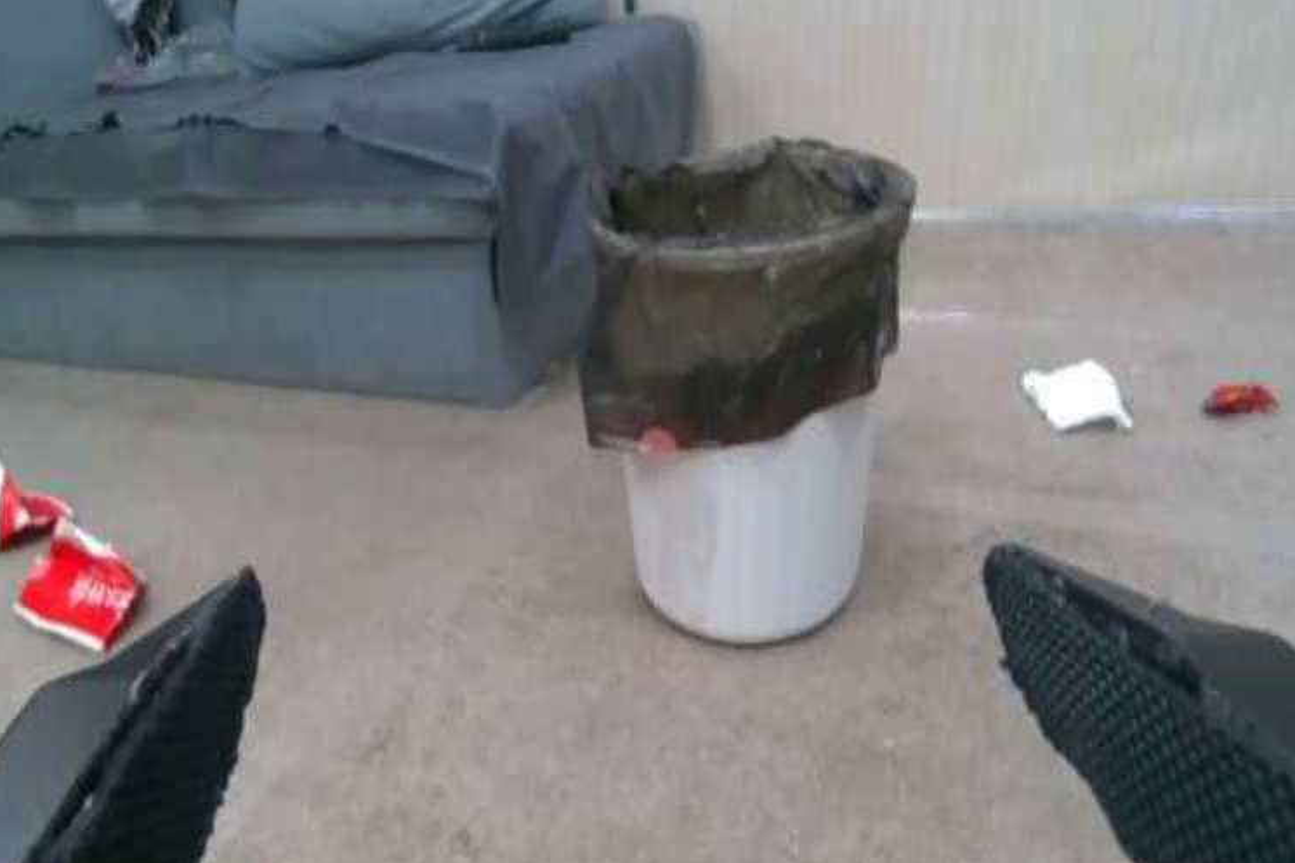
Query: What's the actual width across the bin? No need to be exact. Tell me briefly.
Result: Something like 221 mm.
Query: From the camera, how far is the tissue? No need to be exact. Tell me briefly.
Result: Looks like 930 mm.
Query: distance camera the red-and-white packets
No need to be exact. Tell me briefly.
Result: 838 mm or so.
